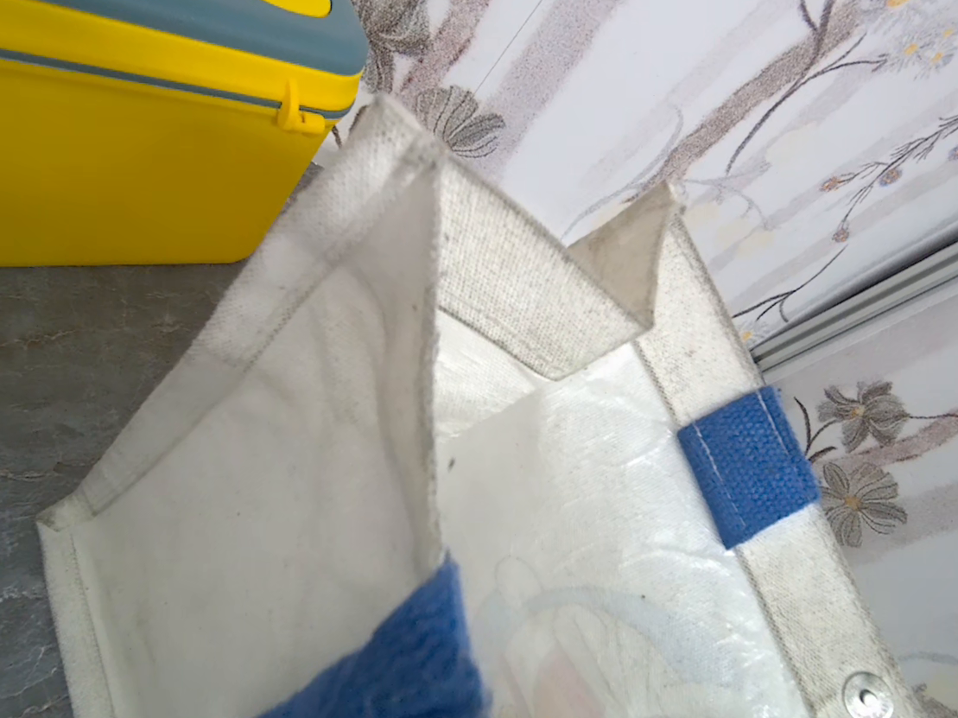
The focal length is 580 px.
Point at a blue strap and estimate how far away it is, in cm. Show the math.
Location: (758, 483)
Edge pixels: (722, 407), (774, 521)
Size in pixels = sqrt((774 - 722)**2 + (521 - 407)**2) = 125 px
True size ~ 4.0 cm
Distance from the camera = focal length * true size / size in pixels = 580 * 4.0 / 125 = 18.6 cm
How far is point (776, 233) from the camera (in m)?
0.67
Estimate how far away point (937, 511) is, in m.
0.66
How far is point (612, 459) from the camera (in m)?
0.20
